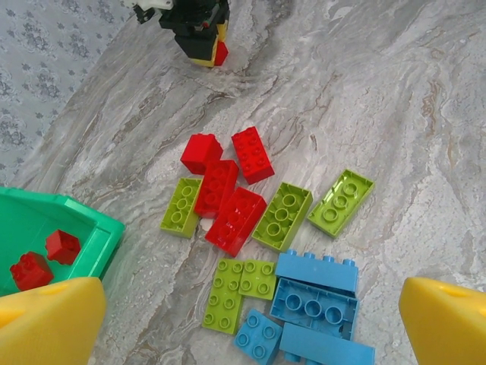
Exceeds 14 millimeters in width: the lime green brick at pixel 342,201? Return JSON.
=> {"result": true}
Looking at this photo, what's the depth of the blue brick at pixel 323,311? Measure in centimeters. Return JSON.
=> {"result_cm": 23.2}
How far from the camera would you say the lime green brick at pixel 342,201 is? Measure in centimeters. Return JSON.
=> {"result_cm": 28.2}
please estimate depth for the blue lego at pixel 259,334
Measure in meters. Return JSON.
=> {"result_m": 0.237}
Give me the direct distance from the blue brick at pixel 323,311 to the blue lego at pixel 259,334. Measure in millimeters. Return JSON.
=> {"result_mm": 54}
